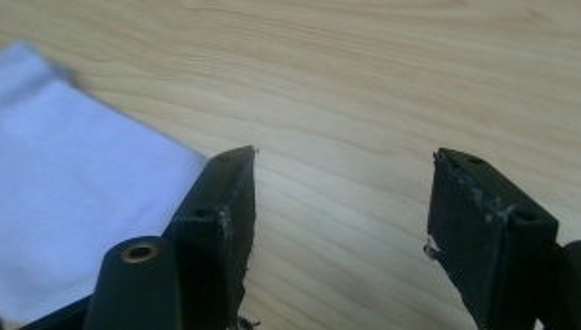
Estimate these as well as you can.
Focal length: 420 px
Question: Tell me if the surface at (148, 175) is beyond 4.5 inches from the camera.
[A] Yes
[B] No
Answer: A

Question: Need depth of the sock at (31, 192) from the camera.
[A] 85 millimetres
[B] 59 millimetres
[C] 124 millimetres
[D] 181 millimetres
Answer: D

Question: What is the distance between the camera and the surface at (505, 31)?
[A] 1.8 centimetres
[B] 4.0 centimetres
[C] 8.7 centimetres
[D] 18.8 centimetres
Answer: D

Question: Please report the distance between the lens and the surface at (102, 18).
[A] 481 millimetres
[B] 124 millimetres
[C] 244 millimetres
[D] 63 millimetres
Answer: C

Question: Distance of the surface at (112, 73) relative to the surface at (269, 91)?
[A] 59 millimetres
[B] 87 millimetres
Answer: B

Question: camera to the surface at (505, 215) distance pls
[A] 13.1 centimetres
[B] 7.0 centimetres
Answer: B

